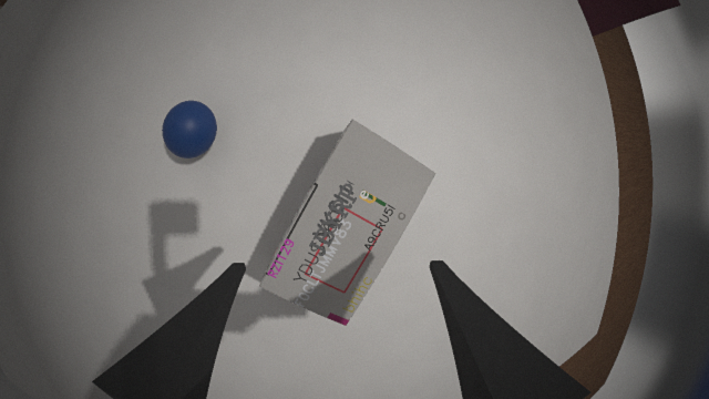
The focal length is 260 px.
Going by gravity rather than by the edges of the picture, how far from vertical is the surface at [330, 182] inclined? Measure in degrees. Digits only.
90
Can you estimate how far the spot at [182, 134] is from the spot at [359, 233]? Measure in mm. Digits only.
134
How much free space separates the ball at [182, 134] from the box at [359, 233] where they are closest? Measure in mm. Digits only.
80
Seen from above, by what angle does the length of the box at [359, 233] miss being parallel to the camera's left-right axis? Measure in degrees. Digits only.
60
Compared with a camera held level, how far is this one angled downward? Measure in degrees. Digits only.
79
